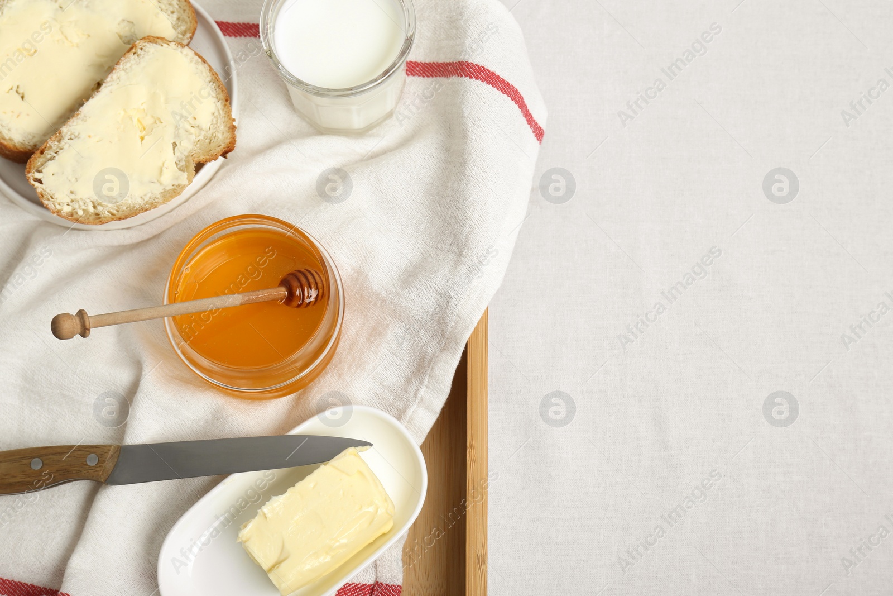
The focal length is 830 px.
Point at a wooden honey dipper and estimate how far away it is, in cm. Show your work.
Pixel: (283, 293)
Opposite edges: (50, 328), (323, 285)
Size in pixels = √((323 - 50)² + (328 - 285)²) = 276 px
Physical size ≈ 14.5 cm
Distance from the camera = focal length × physical size / size in pixels = 830 × 14.5 / 276 = 43.6 cm
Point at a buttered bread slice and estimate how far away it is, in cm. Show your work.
Pixel: (135, 136)
Opposite edges: (47, 207), (215, 73)
Size in pixels = √((215 - 47)² + (207 - 73)²) = 215 px
Physical size ≈ 11.8 cm
Distance from the camera = focal length × physical size / size in pixels = 830 × 11.8 / 215 = 45.6 cm
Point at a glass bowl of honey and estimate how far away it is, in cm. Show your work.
Pixel: (261, 326)
Opposite edges: (225, 219), (282, 396)
Size in pixels = √((282 - 225)² + (396 - 219)²) = 186 px
Physical size ≈ 10.5 cm
Distance from the camera = focal length × physical size / size in pixels = 830 × 10.5 / 186 = 46.9 cm
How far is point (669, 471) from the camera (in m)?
0.55
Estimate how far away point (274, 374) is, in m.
0.45
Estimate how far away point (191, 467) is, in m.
0.47
